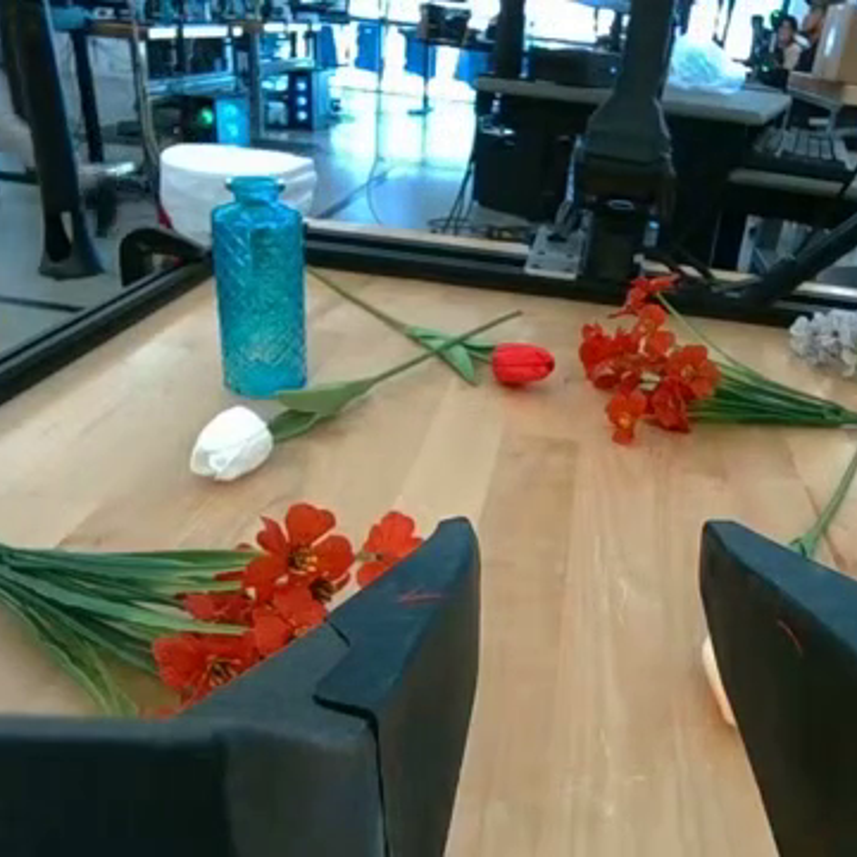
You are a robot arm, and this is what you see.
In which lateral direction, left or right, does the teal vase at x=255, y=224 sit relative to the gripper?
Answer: left
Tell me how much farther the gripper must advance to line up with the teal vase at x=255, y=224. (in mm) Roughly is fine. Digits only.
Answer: 386
